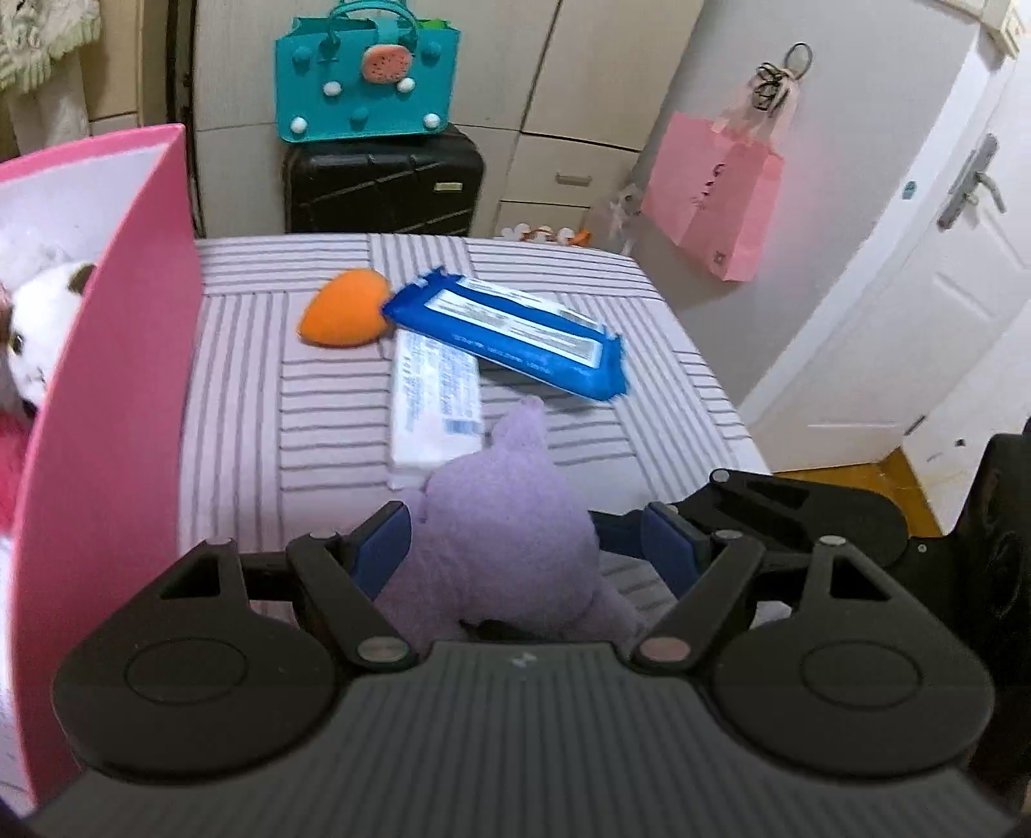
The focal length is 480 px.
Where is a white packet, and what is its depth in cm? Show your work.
Location: (435, 406)
Opposite edges: (390, 409), (481, 409)
Size in pixels = 481 - 390 = 91 px
Physical size ~ 4.1 cm
Distance from the camera = focal length * physical size / size in pixels = 480 * 4.1 / 91 = 21.6 cm
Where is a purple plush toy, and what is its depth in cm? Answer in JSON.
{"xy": [509, 535], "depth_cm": 15.2}
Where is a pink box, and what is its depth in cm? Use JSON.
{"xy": [109, 361], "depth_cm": 10.7}
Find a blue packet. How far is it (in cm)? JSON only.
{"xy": [515, 332], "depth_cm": 24.1}
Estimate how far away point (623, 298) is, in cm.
35.9
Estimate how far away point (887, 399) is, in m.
1.024
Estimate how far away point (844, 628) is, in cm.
5.4
